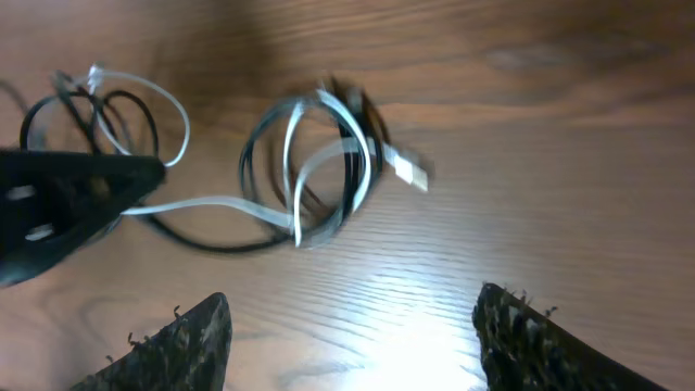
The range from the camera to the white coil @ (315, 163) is 0.29 m.
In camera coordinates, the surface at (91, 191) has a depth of 0.19 m.
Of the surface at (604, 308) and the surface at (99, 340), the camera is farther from the surface at (99, 340).
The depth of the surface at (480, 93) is 0.23 m.
